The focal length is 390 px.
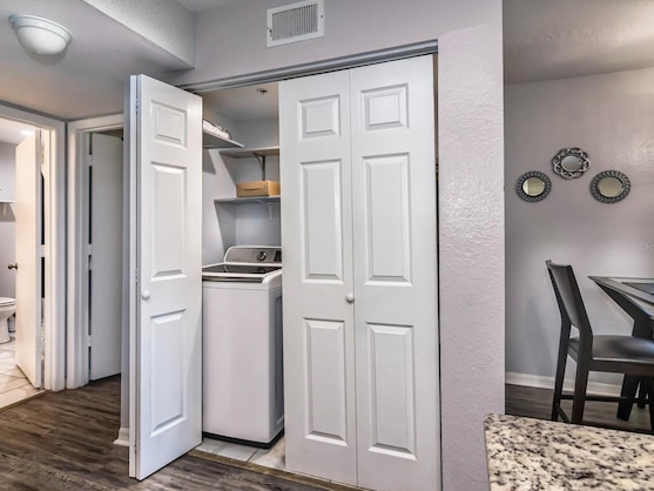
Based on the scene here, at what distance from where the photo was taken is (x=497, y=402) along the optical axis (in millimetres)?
1720

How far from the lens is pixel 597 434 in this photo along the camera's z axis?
0.65m

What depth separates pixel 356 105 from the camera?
75.9 inches

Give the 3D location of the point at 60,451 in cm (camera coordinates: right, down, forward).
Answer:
(-154, 119, 218)

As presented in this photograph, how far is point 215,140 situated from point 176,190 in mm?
735

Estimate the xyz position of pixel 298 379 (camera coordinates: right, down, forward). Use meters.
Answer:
(-0.15, 0.71, 2.04)

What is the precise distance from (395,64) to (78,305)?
299 cm

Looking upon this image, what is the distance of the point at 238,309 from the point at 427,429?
118 cm

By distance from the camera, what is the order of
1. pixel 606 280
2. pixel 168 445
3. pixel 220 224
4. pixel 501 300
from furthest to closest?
1. pixel 220 224
2. pixel 606 280
3. pixel 168 445
4. pixel 501 300

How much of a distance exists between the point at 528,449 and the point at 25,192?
13.1ft

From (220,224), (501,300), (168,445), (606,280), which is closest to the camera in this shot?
(501,300)

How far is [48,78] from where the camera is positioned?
2.29 m

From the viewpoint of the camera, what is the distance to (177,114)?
2.14 metres

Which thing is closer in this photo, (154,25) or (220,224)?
(154,25)

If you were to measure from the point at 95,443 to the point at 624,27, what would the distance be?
402cm

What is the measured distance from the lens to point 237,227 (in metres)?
3.34

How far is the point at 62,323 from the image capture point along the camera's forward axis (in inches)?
120

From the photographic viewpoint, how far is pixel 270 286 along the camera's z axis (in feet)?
7.44

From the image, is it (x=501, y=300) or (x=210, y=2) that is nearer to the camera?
(x=501, y=300)

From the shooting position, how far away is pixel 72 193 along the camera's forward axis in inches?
121

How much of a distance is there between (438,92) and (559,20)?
3.76 ft

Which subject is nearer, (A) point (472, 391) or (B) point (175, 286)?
(A) point (472, 391)

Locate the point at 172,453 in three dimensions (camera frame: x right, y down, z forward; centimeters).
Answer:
(-85, 113, 208)
